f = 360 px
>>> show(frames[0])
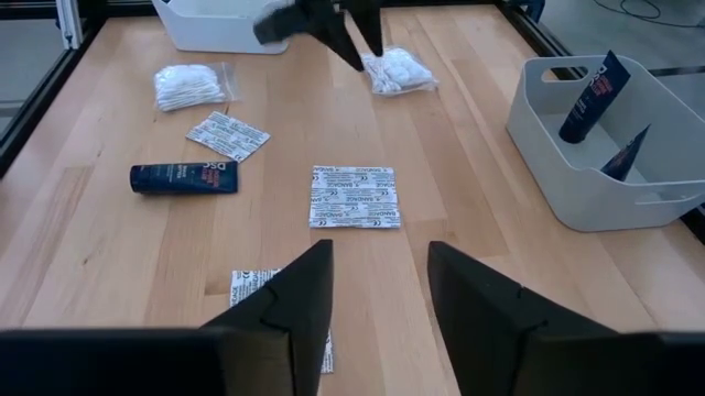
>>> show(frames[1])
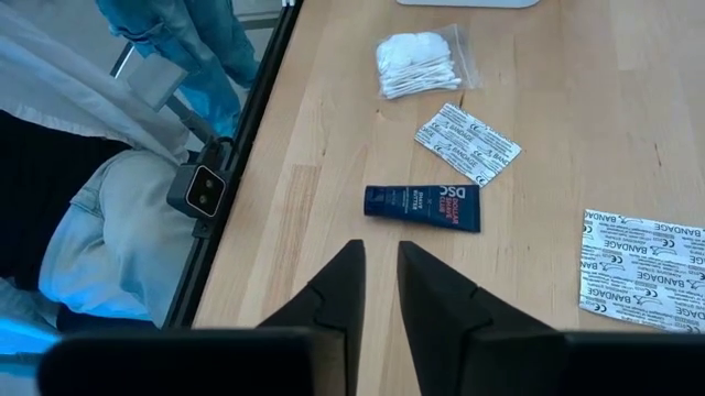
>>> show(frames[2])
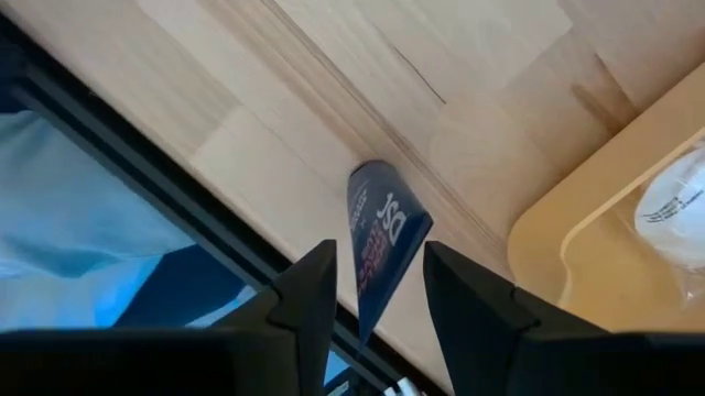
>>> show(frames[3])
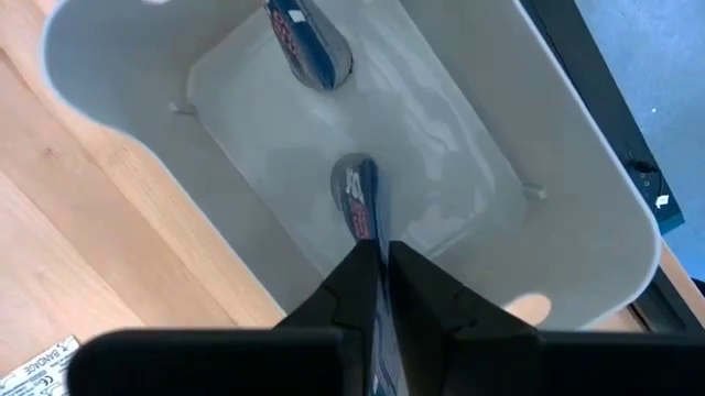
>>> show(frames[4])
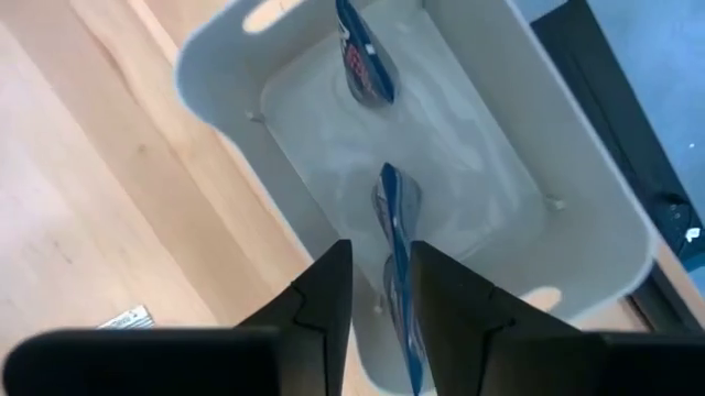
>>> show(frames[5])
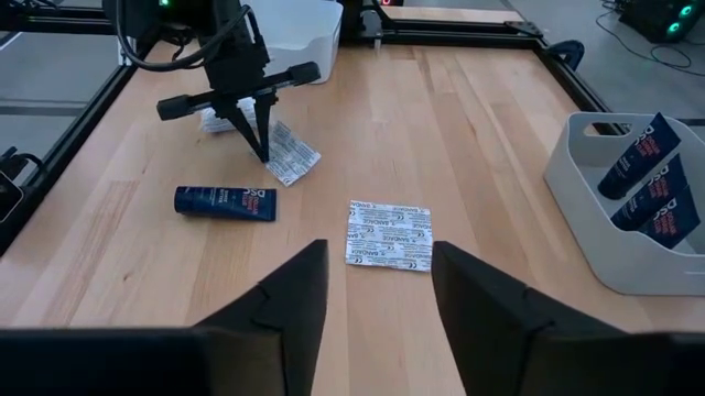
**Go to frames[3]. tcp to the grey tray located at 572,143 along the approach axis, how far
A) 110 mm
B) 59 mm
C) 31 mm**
C

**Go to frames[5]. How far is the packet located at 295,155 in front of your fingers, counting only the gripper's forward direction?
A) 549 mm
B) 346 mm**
B

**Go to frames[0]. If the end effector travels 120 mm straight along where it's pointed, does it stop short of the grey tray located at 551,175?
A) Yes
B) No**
A

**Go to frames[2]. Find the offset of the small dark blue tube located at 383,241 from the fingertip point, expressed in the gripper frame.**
Left: 0 mm; up: 2 mm; forward: 6 mm

